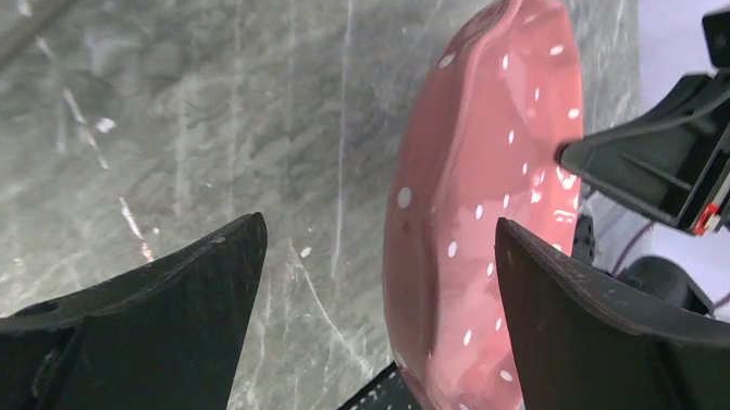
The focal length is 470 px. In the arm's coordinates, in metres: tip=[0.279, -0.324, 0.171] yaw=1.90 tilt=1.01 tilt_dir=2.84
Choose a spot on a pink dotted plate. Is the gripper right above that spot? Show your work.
Pink dotted plate: at (496, 113)
Where the gripper would land: (378, 226)
Gap right in the picture ≈ 0.073 m
Gap up in the picture ≈ 0.034 m
Picture right, in the arm's axes = (cos(yaw), sin(yaw)) = (cos(1.90), sin(1.90)) = (-0.323, 0.946)
Picture up, in the arm's axes = (-sin(yaw), cos(yaw)) = (-0.946, -0.323)
Move = gap right · picture right + gap up · picture up = 0.073 · (-0.323, 0.946) + 0.034 · (-0.946, -0.323) = (-0.056, 0.058) m
New position = tip + move = (0.279, -0.324) + (-0.056, 0.058) = (0.223, -0.266) m
Distance to move = √((-0.056)² + 0.058²) = 0.081 m
Lined up (within 0.02 m)? 0.081 ≥ 0.02, so no
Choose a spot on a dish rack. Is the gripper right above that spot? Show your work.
Dish rack: at (0, 48)
Where the gripper would land: (378, 226)
Gap right in the picture ≈ -0.081 m
Gap up in the picture ≈ 0.060 m
Picture right, in the arm's axes = (cos(yaw), sin(yaw)) = (cos(1.90), sin(1.90)) = (-0.323, 0.946)
Picture up, in the arm's axes = (-sin(yaw), cos(yaw)) = (-0.946, -0.323)
Move = gap right · picture right + gap up · picture up = -0.081 · (-0.323, 0.946) + 0.060 · (-0.946, -0.323) = (-0.031, -0.096) m
New position = tip + move = (0.279, -0.324) + (-0.031, -0.096) = (0.248, -0.420) m
Distance to move = √((-0.031)² + (-0.096)²) = 0.101 m
Lined up (within 0.02 m)? 0.101 ≥ 0.02, so no
